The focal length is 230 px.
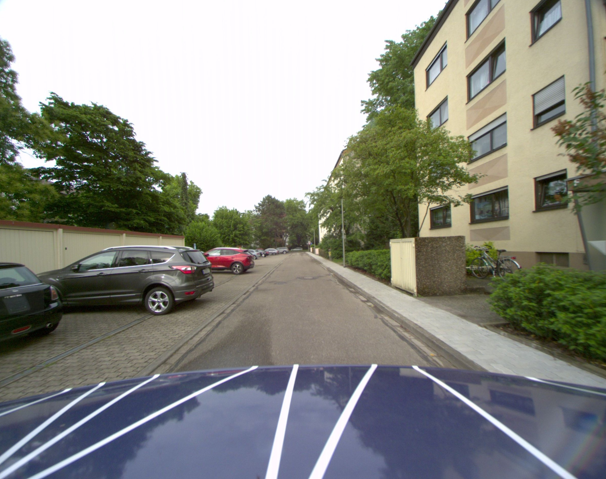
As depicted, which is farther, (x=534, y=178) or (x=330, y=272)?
(x=330, y=272)

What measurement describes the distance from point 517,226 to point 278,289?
897cm

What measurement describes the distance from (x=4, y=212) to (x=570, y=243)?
1915 cm

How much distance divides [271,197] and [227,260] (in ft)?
171

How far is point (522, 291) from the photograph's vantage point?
3.31m

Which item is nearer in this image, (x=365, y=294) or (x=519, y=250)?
(x=365, y=294)

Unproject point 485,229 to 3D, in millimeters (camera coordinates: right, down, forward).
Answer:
(7609, -380, 10009)

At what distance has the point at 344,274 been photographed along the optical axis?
1234 centimetres

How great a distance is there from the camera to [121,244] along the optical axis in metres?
10.3

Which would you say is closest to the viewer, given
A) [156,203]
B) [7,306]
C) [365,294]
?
[7,306]

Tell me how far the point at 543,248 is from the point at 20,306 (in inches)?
506

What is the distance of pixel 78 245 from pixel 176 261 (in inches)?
229

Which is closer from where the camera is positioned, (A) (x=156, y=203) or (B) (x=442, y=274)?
(B) (x=442, y=274)

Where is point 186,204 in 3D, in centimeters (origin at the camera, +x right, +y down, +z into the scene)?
(-2184, -648, 4266)

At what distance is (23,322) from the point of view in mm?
3474

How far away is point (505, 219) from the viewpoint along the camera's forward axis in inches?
375

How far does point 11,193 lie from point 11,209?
680 mm

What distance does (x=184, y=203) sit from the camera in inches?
1669

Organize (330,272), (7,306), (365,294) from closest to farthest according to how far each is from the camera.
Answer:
(7,306)
(365,294)
(330,272)

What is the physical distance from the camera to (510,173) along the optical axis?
28.8 ft

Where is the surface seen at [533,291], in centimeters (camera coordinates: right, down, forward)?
(314, 71, 324)

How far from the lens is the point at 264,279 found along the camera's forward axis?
1220 cm

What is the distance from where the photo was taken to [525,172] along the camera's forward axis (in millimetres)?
8271
